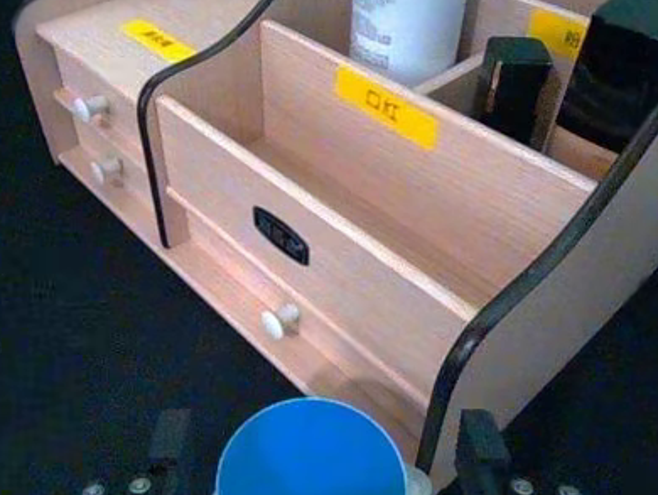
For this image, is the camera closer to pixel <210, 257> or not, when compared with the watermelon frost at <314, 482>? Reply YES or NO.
NO
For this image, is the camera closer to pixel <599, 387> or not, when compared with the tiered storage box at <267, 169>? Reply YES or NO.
NO
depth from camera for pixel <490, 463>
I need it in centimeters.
14.7cm
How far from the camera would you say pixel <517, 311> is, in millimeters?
185mm
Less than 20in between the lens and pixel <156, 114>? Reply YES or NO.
YES
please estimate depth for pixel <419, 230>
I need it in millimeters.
272mm
